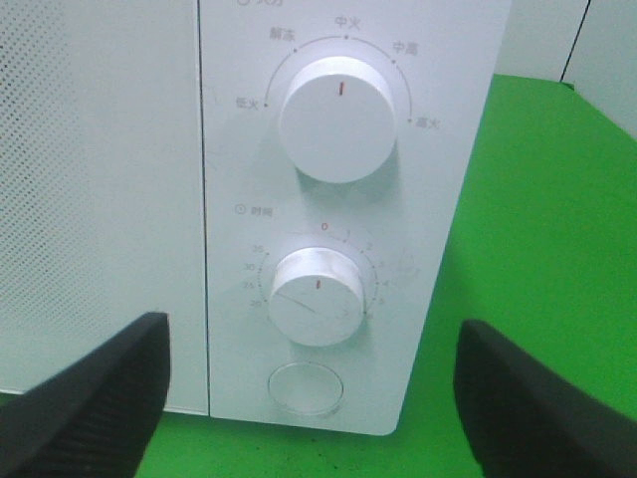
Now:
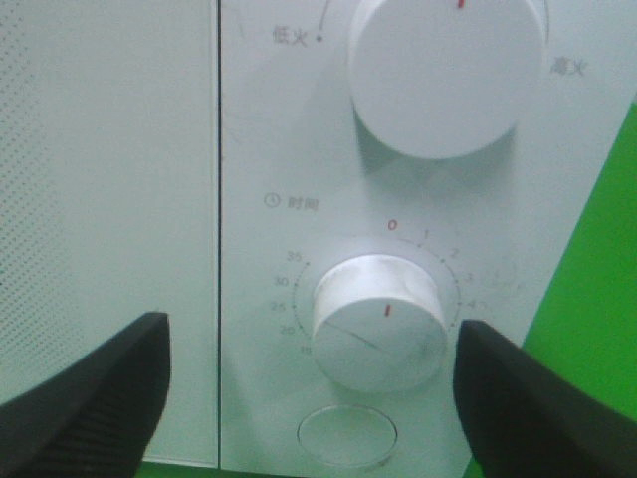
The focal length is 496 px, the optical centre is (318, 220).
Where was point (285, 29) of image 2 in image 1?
[243, 99]
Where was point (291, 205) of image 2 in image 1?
[253, 213]
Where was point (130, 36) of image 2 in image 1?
[144, 104]
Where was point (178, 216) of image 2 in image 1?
[176, 221]
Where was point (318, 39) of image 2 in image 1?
[265, 105]
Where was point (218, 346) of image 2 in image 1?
[206, 317]
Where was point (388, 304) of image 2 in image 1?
[318, 280]
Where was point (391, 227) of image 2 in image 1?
[324, 228]
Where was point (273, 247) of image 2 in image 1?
[242, 243]
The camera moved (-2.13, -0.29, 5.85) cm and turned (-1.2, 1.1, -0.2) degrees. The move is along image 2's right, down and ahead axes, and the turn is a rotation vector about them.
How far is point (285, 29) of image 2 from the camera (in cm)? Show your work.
Match in image 1: (243, 99)
Lens distortion: small
Corrected for the turn = (243, 99) rotated by (1.2, -1.1, 0.2) degrees = (233, 87)
Shift in y = 87 - 29 = 58 px
Pixels from centre = 87 - 220 = -133 px
Depth = (focal length · move down - pixels from centre · move ahead) / shift = (496 · (-0.29) - (-133) · 5.85) / 58 = (-143.84 - (-778.05)) / 58 = 634.21 / 58 = 10.9 cm
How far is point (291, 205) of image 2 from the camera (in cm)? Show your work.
Match in image 1: (253, 213)
Lens distortion: small
Corrected for the turn = (253, 213) rotated by (1.2, -1.1, 0.2) degrees = (243, 202)
Shift in x = 243 - 291 = -48 px
Pixels from centre = 243 - 318 = -75 px
Depth = (focal length · move right - pixels from centre · move ahead) / shift = (496 · (-2.13) - (-75) · 5.85) / (-48) = (-1056.48 - (-438.75)) / (-48) = -617.73 / (-48) = 12.9 cm
